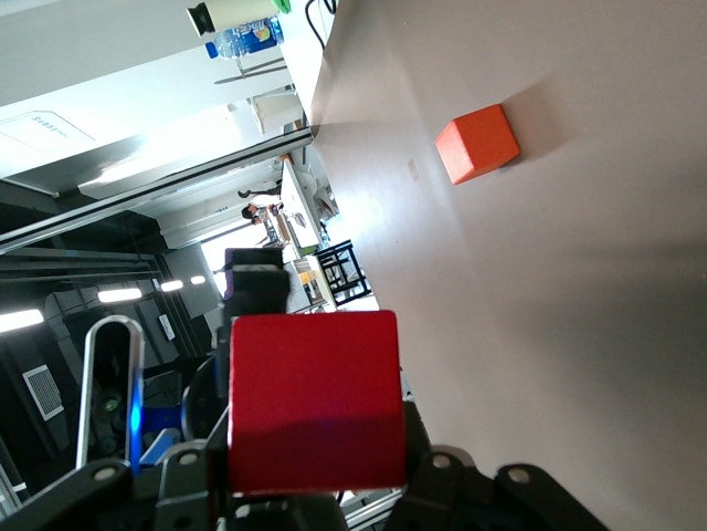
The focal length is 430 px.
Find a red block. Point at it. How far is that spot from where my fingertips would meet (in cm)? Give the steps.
Where the fingertips would meet: at (328, 423), depth ≈ 16.4 cm
Red block: at (477, 143), depth ≈ 37.1 cm
Ahead = object depth − fingertip depth = 37.1 − 16.4 = 20.7 cm
Right of the fingertips ≈ 11.7 cm
Down from the fingertips ≈ -16.8 cm
Distance = √(ahead² + right² + down²) = √(20.7² + 11.7² + (-16.8)²) = 29.1 cm
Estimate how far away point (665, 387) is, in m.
0.319
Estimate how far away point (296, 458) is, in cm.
12.7
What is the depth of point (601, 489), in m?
0.464
